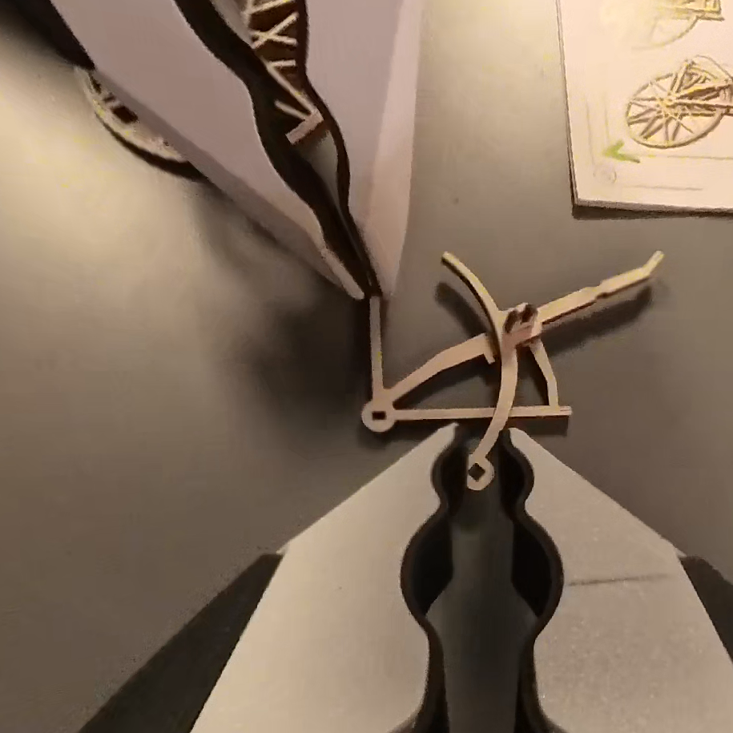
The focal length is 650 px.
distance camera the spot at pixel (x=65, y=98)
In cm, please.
Estimated at 19.2 cm.

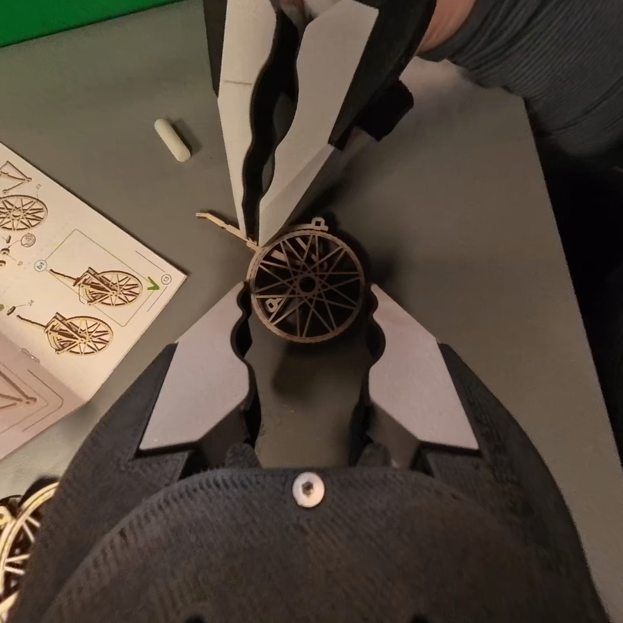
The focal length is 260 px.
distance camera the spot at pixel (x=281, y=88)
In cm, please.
Estimated at 12.3 cm.

